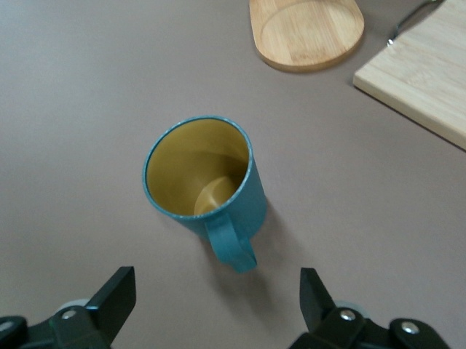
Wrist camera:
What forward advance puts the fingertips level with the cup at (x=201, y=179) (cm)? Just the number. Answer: 11.9
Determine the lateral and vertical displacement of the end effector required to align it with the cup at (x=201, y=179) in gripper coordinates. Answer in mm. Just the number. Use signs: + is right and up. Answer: (-23, 50)
